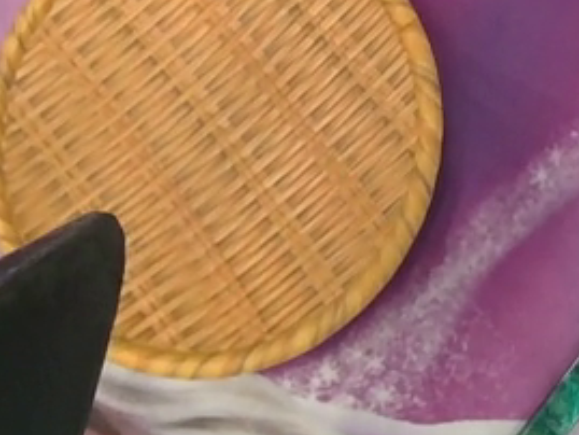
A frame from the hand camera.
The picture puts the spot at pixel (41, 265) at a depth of 4.8 inches.
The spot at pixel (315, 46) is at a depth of 12.4 inches.
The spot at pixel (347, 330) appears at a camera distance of 12.3 inches.
